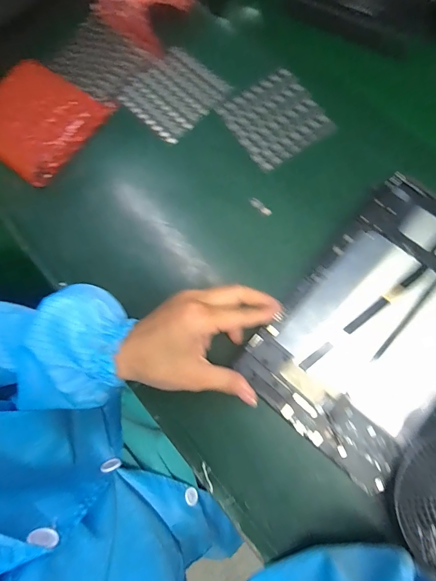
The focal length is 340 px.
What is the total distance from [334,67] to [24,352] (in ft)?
1.480

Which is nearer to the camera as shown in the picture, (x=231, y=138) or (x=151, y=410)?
(x=151, y=410)

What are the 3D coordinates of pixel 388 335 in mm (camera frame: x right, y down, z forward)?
(147, 40, 278)

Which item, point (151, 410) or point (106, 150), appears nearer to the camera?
point (151, 410)

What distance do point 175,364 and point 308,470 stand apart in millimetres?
157

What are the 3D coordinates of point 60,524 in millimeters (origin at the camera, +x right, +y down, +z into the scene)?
(-117, 178, 256)

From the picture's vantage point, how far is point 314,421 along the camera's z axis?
26.7 cm

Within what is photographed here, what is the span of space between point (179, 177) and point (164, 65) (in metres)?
0.144

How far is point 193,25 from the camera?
41.1 centimetres

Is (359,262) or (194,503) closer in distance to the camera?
(359,262)

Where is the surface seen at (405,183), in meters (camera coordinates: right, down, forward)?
(0.176, -0.099, 0.307)

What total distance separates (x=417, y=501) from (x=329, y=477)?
6.9 centimetres

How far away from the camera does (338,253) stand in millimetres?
301

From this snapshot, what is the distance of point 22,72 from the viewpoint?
1.393ft

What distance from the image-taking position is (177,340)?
261 mm

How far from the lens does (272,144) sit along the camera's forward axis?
1.213 feet

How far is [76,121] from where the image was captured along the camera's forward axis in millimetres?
387

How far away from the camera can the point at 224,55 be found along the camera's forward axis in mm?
428

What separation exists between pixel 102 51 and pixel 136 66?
53 millimetres

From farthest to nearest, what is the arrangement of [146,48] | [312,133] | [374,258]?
[146,48]
[312,133]
[374,258]

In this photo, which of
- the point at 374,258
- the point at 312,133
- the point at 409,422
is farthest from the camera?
the point at 312,133

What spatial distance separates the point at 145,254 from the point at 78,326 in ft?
0.456

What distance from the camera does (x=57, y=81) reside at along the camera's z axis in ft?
1.389
